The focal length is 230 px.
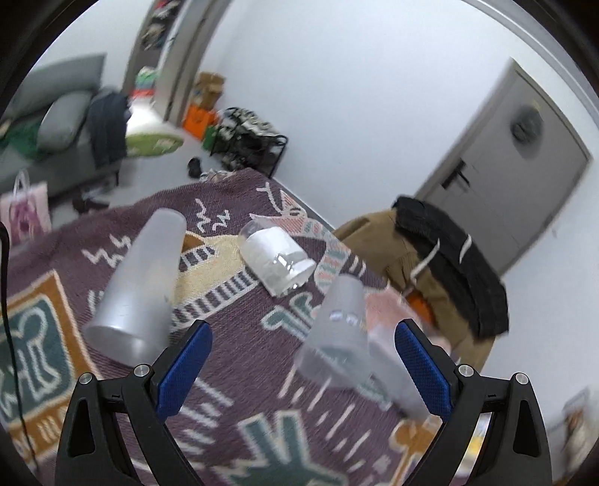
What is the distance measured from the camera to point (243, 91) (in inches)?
65.92

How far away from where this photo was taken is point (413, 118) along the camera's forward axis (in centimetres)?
116.3

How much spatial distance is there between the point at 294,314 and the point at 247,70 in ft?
7.313

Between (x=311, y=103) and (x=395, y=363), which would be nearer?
(x=395, y=363)

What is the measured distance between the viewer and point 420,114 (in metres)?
1.124

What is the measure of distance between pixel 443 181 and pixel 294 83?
52.13 inches

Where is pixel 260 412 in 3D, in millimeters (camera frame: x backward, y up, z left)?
(-198, -162, 44)

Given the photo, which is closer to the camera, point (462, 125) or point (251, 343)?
point (251, 343)

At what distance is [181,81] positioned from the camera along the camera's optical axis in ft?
5.568

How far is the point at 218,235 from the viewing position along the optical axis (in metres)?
0.335

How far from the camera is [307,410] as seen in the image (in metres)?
0.220

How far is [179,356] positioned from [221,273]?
22.8 cm

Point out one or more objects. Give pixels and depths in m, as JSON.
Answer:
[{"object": "frosted cup", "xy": [337, 336], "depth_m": 0.224}, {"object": "blanketed desk", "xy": [239, 393], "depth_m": 0.203}]

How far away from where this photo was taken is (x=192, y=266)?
0.279 m

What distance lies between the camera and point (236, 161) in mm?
1793

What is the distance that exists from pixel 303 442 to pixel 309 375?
0.270 feet

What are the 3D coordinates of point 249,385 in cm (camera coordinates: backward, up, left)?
(-21.4, -13.8, 5.6)

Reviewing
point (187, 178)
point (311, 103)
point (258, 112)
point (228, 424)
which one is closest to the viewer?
point (228, 424)
